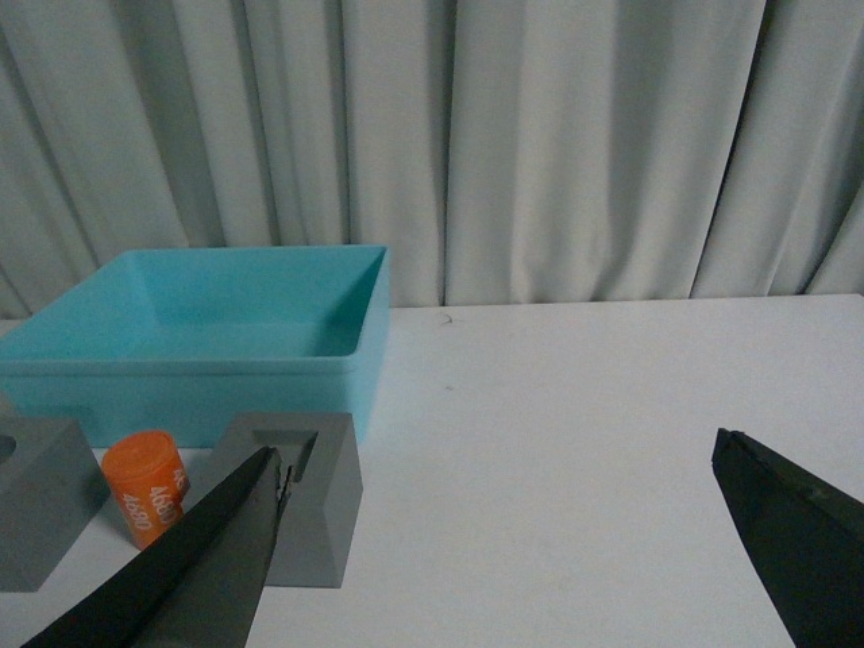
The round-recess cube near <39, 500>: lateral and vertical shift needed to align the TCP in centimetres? Left: 28.1 cm, then down: 21.7 cm
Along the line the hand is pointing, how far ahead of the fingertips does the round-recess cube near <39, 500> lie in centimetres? 18.4 cm
